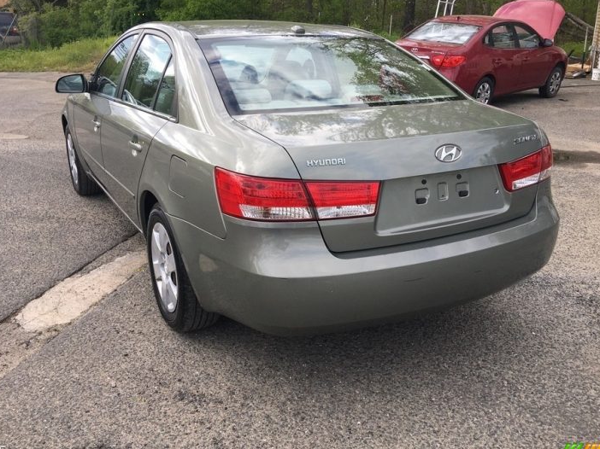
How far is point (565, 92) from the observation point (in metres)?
13.7

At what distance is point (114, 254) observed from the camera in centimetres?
450

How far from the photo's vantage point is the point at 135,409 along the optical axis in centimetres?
273

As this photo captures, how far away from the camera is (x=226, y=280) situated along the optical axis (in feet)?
8.77

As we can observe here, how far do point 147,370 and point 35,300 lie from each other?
1176mm

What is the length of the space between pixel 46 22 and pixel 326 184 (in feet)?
110

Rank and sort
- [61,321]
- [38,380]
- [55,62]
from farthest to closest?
[55,62], [61,321], [38,380]

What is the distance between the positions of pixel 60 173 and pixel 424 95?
4.60m

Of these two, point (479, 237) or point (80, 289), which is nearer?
point (479, 237)

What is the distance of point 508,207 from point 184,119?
1.60 m

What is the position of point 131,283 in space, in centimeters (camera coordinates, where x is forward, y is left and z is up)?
(402, 107, -38)

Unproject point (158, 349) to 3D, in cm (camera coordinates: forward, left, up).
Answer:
(322, 72, -64)

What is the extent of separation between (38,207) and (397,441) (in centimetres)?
416

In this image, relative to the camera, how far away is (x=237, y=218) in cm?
255

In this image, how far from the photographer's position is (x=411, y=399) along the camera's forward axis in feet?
9.16

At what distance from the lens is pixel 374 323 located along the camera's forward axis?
2.66 meters

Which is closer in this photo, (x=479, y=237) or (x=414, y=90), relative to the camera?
(x=479, y=237)

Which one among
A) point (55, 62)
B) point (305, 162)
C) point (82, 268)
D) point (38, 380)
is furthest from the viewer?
point (55, 62)

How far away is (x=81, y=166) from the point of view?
5534mm

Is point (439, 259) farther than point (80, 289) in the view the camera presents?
No

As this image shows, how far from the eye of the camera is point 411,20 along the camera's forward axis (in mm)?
31435

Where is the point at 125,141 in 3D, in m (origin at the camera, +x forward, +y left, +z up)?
(3.79, 1.05, 0.50)

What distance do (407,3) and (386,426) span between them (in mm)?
32164
